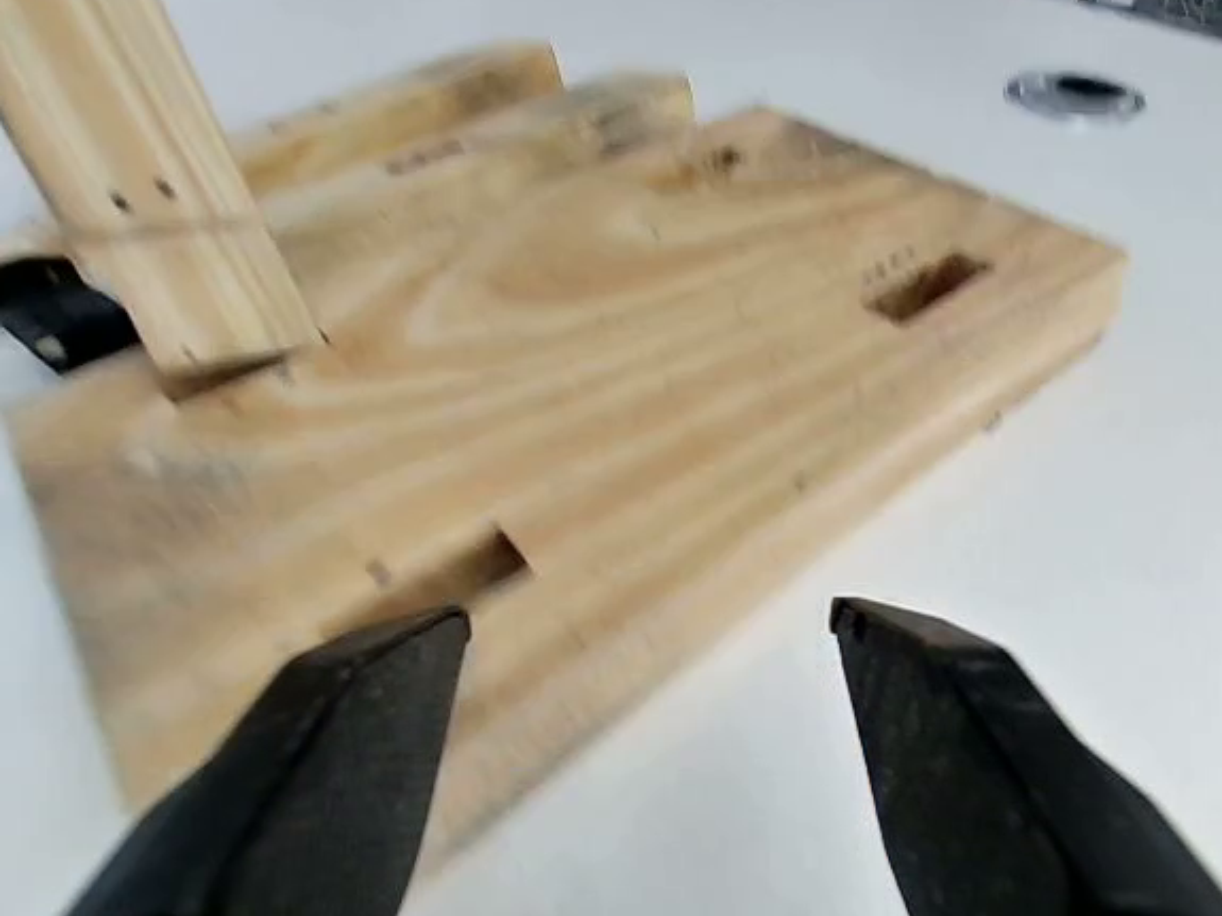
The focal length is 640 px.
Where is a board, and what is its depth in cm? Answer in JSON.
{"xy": [602, 404], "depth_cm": 15.9}
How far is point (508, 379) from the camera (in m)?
0.165
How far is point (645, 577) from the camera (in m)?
0.131
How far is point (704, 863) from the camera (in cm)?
12.0
